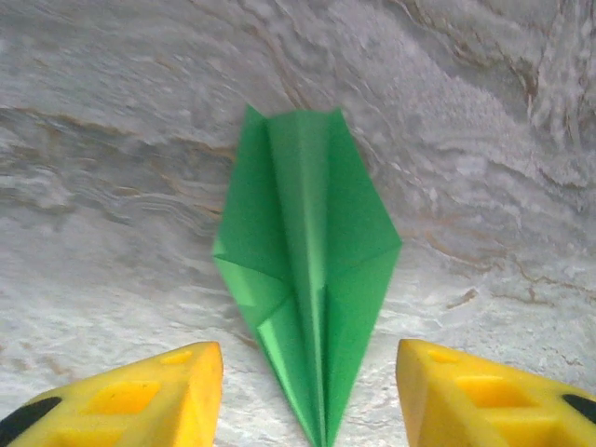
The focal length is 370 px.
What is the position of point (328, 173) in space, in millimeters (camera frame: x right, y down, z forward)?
(16, -31, 222)

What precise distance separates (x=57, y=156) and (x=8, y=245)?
56 mm

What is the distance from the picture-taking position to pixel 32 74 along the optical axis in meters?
0.214

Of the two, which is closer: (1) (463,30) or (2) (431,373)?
(2) (431,373)

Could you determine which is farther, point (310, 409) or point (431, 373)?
point (310, 409)

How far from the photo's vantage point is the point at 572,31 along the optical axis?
11.23 inches

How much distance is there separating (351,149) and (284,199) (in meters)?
0.057

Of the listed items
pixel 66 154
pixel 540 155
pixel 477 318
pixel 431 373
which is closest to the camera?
pixel 431 373

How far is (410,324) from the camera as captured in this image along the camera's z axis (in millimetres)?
231

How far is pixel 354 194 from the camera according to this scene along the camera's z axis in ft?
0.719

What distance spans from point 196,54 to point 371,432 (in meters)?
0.258

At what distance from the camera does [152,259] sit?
0.692ft

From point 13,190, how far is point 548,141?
0.354 metres

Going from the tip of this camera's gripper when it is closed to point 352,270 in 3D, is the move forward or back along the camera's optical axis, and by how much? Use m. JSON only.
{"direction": "forward", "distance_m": 0.113}

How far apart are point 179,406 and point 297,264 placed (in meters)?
0.138

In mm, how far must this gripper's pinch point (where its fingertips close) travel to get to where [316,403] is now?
126

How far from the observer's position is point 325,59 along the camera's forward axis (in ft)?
0.811

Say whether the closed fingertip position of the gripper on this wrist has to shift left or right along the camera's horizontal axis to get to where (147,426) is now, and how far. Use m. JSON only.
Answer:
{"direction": "left", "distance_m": 0.026}

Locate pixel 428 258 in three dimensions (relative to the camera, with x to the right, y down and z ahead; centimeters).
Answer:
(8.3, 2.2, 23.9)

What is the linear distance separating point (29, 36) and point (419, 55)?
252 mm

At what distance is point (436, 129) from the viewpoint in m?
0.253

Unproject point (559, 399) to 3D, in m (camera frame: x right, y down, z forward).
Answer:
(0.044, 0.030, 0.061)

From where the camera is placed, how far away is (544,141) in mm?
267

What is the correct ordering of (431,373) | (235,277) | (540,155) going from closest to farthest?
(431,373)
(235,277)
(540,155)

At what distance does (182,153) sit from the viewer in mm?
223

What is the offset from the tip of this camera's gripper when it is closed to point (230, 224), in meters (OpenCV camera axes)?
(-0.041, -0.035, 0.107)
